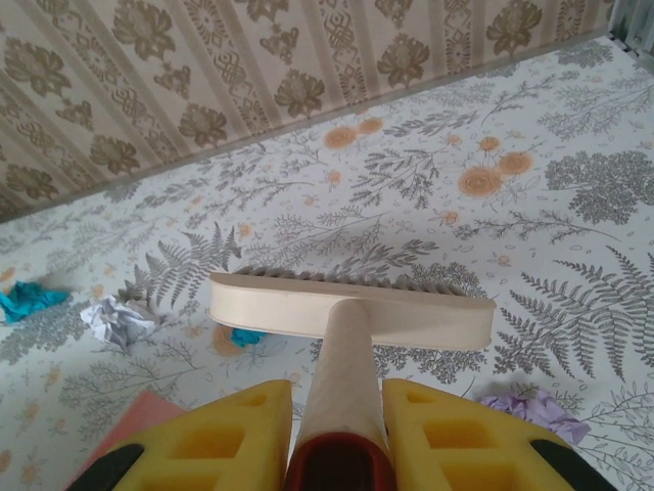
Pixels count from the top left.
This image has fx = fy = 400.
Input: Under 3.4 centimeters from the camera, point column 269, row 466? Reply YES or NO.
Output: NO
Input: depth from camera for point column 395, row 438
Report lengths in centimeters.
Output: 7.3 centimeters
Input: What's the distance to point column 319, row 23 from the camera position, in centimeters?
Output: 46.5 centimeters
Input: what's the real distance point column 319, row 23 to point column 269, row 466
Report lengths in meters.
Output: 0.500 meters
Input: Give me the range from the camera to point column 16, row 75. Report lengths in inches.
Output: 18.4 inches
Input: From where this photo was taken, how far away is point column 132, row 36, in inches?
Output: 17.7 inches
